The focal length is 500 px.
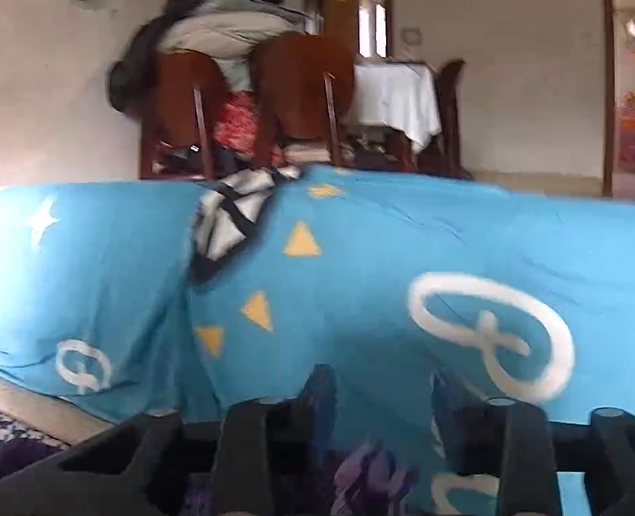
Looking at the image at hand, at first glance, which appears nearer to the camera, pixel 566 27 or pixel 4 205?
pixel 4 205

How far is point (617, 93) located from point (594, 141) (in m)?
0.457

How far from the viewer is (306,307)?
0.262 metres

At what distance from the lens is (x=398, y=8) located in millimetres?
3646

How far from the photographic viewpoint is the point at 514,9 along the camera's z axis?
3.278 metres

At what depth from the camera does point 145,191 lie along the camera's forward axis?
0.333 metres

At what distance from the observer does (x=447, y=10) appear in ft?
11.439

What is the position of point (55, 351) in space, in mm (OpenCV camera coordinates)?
(-215, 74, 361)

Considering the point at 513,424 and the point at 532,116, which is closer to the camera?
the point at 513,424

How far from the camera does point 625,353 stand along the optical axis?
19.5 cm

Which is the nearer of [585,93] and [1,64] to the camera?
[1,64]

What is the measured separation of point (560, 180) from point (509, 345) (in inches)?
145.18

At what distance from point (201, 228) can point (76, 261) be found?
127mm

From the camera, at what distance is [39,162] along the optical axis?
4.448 ft

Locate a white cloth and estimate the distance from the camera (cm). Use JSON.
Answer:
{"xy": [397, 91], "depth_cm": 167.5}

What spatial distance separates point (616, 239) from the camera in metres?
0.203

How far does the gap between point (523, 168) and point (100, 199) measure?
145.63 inches

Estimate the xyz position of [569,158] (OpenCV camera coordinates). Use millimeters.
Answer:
(1906, -774, 3410)
